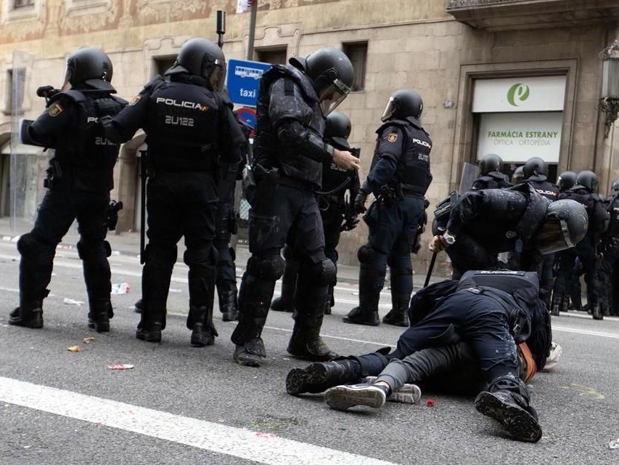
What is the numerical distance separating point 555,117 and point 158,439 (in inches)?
562

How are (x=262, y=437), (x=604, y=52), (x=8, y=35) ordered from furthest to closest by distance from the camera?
(x=8, y=35) > (x=604, y=52) > (x=262, y=437)

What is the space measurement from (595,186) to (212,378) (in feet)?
28.3

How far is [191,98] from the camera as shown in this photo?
5.42m

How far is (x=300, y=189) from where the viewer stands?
5.10 meters

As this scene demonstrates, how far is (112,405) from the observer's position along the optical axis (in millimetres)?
3854

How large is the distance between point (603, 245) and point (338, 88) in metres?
7.92

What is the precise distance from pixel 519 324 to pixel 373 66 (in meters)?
14.4

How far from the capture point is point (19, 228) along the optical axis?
18.8 metres

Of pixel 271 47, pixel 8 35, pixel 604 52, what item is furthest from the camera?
pixel 8 35

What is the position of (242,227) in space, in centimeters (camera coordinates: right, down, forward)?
(-135, -10, 1704)

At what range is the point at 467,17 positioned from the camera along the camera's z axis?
1621cm

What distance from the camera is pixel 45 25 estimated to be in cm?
2623

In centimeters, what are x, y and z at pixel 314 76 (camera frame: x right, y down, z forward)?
(3, -95, 511)

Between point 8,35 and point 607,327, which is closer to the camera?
point 607,327

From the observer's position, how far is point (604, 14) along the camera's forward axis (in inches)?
589

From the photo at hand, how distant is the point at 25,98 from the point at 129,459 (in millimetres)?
16003

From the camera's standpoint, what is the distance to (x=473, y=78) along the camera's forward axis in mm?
16994

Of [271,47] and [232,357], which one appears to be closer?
[232,357]

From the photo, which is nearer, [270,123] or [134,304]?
[270,123]

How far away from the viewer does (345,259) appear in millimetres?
18776

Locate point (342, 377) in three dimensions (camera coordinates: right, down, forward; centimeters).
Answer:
(16, 70, 408)

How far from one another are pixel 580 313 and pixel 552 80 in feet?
18.8
